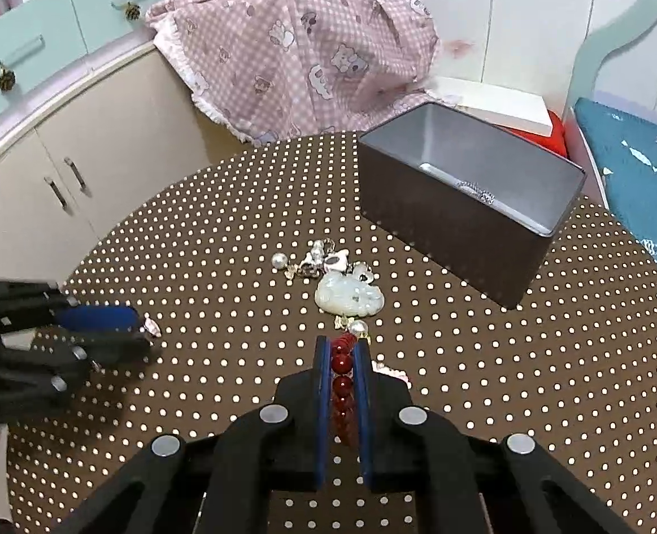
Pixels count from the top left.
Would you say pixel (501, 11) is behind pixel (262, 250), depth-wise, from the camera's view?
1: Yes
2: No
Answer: 1
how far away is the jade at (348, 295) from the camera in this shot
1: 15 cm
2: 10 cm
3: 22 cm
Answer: 3
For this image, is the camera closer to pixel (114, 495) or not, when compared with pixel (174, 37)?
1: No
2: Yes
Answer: 2
